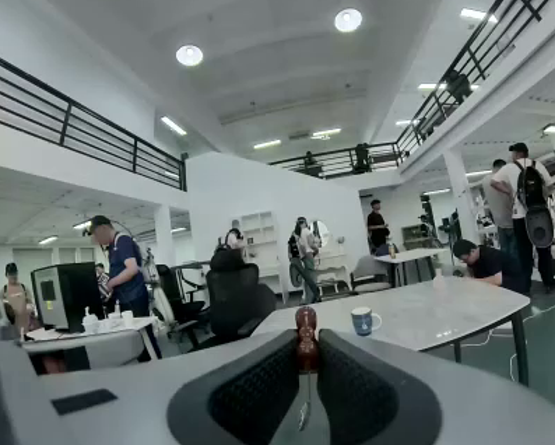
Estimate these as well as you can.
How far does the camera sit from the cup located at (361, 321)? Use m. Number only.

0.6

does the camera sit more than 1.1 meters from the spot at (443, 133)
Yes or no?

Yes

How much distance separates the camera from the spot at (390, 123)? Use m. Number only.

6.1

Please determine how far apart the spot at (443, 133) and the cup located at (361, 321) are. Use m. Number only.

3.4

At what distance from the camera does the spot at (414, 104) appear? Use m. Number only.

5.0

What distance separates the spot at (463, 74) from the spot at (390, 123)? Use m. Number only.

4.4

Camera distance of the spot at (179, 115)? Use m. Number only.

5.0

